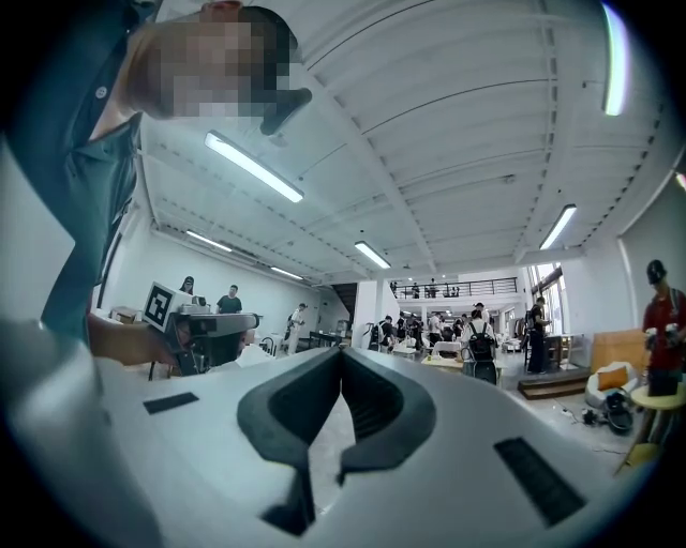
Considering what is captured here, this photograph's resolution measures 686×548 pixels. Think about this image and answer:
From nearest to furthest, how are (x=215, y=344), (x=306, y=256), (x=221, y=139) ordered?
(x=215, y=344)
(x=221, y=139)
(x=306, y=256)

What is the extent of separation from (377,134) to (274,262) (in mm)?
4334

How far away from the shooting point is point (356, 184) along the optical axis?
1.83m

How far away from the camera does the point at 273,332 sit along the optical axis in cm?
509.7

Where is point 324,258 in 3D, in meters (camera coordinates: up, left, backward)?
(0.331, 0.575, -4.306)

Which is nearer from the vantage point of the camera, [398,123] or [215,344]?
[215,344]

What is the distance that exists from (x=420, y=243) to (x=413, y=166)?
1.44 metres

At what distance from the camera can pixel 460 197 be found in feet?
5.61

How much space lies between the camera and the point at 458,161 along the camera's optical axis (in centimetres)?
126.8

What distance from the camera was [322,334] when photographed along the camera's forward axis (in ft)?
15.58

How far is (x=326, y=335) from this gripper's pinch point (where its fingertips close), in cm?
499.1

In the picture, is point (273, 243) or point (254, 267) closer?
point (273, 243)

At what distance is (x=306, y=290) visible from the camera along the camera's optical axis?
574.1cm

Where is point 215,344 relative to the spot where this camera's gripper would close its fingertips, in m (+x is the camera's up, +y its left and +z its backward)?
(-0.059, 0.191, -0.090)

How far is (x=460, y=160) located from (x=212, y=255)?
226.74 inches

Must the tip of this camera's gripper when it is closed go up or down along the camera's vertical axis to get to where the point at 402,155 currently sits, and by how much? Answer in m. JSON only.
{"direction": "up", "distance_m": 1.207}

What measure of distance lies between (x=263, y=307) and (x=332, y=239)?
3.49 meters

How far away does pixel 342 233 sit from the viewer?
301.2cm

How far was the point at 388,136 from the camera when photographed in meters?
1.21

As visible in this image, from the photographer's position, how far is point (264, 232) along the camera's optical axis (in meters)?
3.26

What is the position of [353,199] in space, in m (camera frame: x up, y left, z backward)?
(0.968, -0.101, -2.097)

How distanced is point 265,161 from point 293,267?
3540 millimetres

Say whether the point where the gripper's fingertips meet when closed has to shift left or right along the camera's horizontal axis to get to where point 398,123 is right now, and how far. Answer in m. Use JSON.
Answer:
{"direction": "right", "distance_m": 0.456}

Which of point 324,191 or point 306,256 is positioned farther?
point 306,256

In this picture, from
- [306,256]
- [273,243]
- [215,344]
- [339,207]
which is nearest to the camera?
[215,344]

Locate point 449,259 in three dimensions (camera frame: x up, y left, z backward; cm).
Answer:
(26.3, -241.8, -340.8)

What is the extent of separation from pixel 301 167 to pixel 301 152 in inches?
8.12
